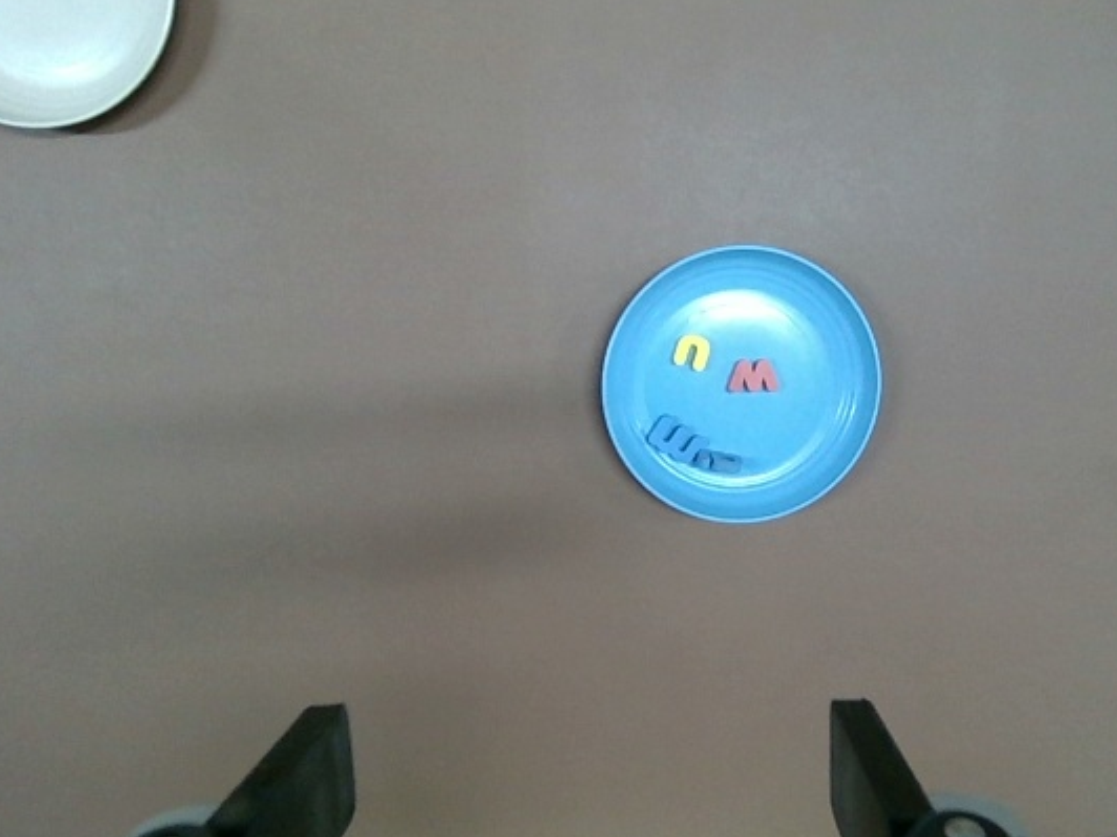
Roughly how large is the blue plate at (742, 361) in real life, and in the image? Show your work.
Real span: about 19.6 cm
Edge pixels: (603, 383), (880, 383)
Span in pixels = 880 - 603 = 277 px
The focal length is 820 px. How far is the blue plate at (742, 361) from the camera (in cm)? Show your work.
Distance = focal length * real span / span in pixels = 820 * 19.6 / 277 = 58.0 cm
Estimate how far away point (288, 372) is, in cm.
58.6
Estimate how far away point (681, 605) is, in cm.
62.4
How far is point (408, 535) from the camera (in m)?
0.610
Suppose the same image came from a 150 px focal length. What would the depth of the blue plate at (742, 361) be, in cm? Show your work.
Distance = focal length * real span / span in pixels = 150 * 19.6 / 277 = 10.6 cm
